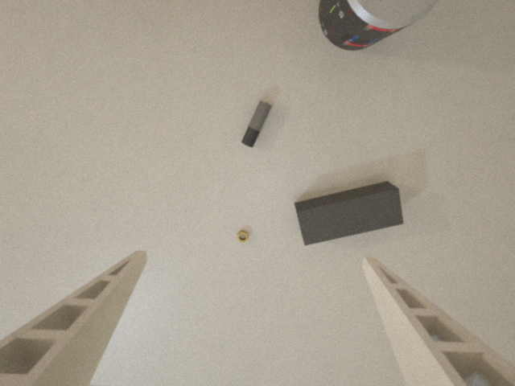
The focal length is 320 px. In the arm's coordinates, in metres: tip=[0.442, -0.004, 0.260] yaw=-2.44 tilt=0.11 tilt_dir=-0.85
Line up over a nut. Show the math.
Nut: pixel (242, 239)
Where the gripper would land: (261, 154)
Offset right in the picture ≈ -0.020 m
Offset up in the picture ≈ -0.105 m
Picture right, in the arm's axes = (cos(yaw), sin(yaw)) = (cos(-2.44), sin(-2.44)) = (-0.764, -0.645)
Picture up, in the arm's axes = (-sin(yaw), cos(yaw)) = (0.645, -0.764)
Move = offset right × picture right + offset up × picture up = -0.020 × (-0.764, -0.645) + (-0.105) × (0.645, -0.764) = (-0.052, 0.093) m
New position = tip + move = (0.442, -0.004) + (-0.052, 0.093) = (0.390, 0.089) m
Distance to move = √((-0.052)² + 0.093²) = 0.107 m
Lined up before the move (within 0.02 m)? 0.107 ≥ 0.02, so no
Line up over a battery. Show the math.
Battery: pixel (256, 124)
Where the gripper would land: (261, 154)
Offset right in the picture ≈ -0.006 m
Offset up in the picture ≈ 0.035 m
Picture right, in the arm's axes = (cos(yaw), sin(yaw)) = (cos(-2.44), sin(-2.44)) = (-0.764, -0.645)
Picture up, in the arm's axes = (-sin(yaw), cos(yaw)) = (0.645, -0.764)
Move = offset right × picture right + offset up × picture up = -0.006 × (-0.764, -0.645) + 0.035 × (0.645, -0.764) = (0.027, -0.023) m
New position = tip + move = (0.442, -0.004) + (0.027, -0.023) = (0.469, -0.027) m
Distance to move = √(0.027² + (-0.023)²) = 0.035 m
Lined up before the move (within 0.02 m)? 0.035 ≥ 0.02, so no
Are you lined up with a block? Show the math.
Block: pixel (349, 212)
Where the gripper would land: (261, 154)
Offset right in the picture ≈ 0.098 m
Offset up in the picture ≈ -0.056 m
Picture right, in the arm's axes = (cos(yaw), sin(yaw)) = (cos(-2.44), sin(-2.44)) = (-0.764, -0.645)
Picture up, in the arm's axes = (-sin(yaw), cos(yaw)) = (0.645, -0.764)
Move = offset right × picture right + offset up × picture up = 0.098 × (-0.764, -0.645) + (-0.056) × (0.645, -0.764) = (-0.111, -0.020) m
New position = tip + move = (0.442, -0.004) + (-0.111, -0.020) = (0.331, -0.024) m
Distance to move = √((-0.111)² + (-0.020)²) = 0.113 m
Lined up (within 0.02 m)? 0.113 ≥ 0.02, so no
